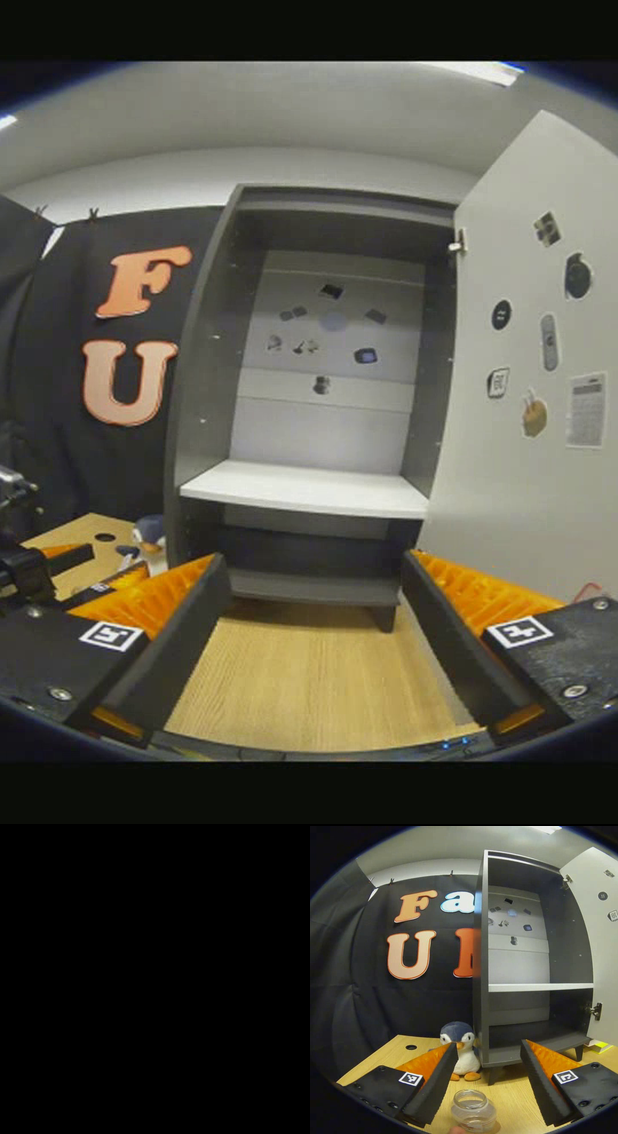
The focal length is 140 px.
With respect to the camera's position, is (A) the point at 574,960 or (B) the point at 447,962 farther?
(B) the point at 447,962

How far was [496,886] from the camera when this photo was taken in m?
0.556

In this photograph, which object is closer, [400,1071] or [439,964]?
[400,1071]

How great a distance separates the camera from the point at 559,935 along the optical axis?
440 millimetres

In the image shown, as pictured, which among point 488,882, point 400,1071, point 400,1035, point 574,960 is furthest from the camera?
point 400,1035

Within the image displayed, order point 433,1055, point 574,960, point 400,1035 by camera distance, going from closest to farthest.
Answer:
1. point 433,1055
2. point 574,960
3. point 400,1035

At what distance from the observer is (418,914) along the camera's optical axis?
71.6 cm

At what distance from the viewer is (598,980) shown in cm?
24.7

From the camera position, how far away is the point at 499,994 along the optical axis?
51.6 cm

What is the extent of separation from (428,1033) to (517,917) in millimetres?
821

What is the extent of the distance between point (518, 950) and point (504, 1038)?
39.6 cm

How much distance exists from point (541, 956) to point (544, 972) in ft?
0.264

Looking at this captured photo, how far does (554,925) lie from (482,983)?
50.9cm

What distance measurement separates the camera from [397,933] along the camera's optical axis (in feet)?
2.314

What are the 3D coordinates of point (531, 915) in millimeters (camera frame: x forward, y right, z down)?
(543, 316, -369)

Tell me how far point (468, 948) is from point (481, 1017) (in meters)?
0.494

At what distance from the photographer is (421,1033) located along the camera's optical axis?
0.689 m

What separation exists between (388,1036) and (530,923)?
3.595 ft

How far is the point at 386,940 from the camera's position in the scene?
708mm

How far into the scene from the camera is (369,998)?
681mm

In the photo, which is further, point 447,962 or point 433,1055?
point 447,962

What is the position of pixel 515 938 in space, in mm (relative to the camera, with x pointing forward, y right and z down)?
(529, 214, -203)

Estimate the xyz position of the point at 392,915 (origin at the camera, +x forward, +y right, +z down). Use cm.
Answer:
(72.0, -49.4, -47.5)
